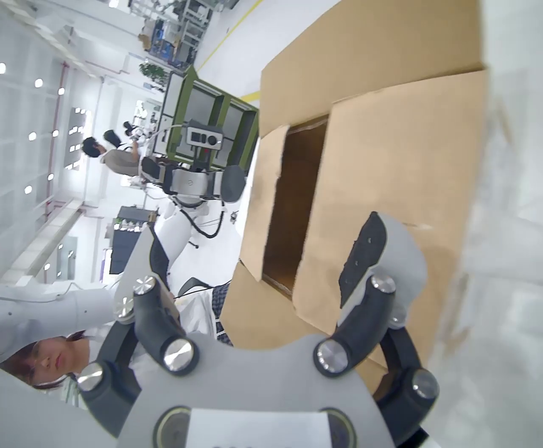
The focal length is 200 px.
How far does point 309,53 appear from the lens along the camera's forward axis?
0.259 m

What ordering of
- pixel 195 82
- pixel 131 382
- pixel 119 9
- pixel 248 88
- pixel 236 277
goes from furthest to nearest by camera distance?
pixel 119 9 > pixel 248 88 > pixel 195 82 > pixel 236 277 > pixel 131 382

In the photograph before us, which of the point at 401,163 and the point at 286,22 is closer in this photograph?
the point at 401,163

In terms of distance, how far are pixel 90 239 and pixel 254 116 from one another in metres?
5.905

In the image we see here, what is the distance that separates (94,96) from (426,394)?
758.8 cm

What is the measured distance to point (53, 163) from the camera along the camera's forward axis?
515.5cm

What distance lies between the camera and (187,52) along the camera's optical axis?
4.936 metres

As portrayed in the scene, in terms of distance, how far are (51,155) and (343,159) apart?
7.659m

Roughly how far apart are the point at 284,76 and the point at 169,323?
1.180ft

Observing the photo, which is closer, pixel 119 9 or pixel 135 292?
pixel 135 292

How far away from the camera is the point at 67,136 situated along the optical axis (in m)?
5.161

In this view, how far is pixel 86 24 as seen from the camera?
13.923 ft

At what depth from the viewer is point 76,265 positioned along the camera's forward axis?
515.0cm

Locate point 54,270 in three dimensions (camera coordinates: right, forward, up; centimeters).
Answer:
(-525.9, 488.5, -137.0)

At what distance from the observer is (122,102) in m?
5.357

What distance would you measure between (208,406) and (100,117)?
23.858 ft

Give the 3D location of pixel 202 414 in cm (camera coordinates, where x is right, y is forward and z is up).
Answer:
(-1.3, 4.4, -4.5)

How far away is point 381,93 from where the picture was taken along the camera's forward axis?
0.178 m

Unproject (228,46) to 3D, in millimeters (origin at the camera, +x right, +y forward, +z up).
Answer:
(-553, 3311, 2899)

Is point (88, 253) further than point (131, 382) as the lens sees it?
Yes

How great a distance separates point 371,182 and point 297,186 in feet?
0.737

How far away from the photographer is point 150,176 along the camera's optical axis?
0.924 ft

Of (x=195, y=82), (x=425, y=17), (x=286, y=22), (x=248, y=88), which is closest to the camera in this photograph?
(x=425, y=17)
